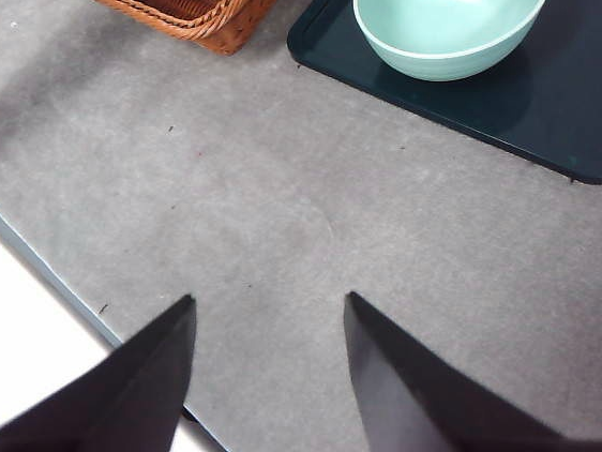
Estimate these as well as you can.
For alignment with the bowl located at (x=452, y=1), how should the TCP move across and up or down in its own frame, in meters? It's 0.140 m to the right and 0.075 m up.
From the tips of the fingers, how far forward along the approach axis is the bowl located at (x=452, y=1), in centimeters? 29.2 cm ahead.
